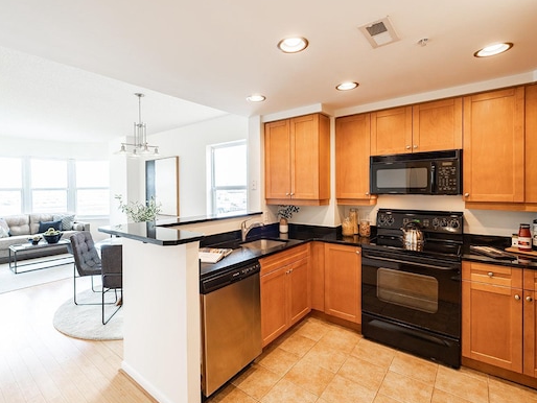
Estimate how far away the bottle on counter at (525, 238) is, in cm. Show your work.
Endpoints: (524, 223), (524, 250)
Real size ≈ 22.6 cm
Size in the image = 250 - 223 = 27 px
Focal length ≈ 270 px
Distance = focal length × real size / size in the image = 270 × 22.6 / 27 = 226.0 cm
